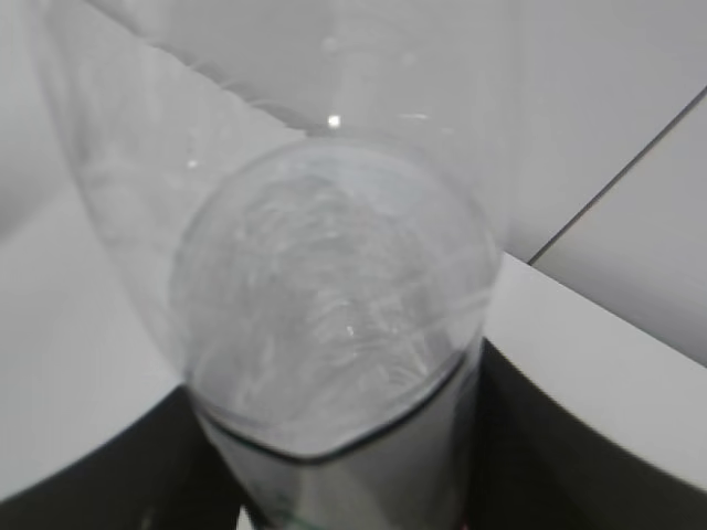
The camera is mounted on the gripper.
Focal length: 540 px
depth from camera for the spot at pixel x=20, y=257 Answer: 278 millimeters
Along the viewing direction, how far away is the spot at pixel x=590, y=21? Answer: 258 millimeters
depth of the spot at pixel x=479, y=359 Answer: 102 millimeters
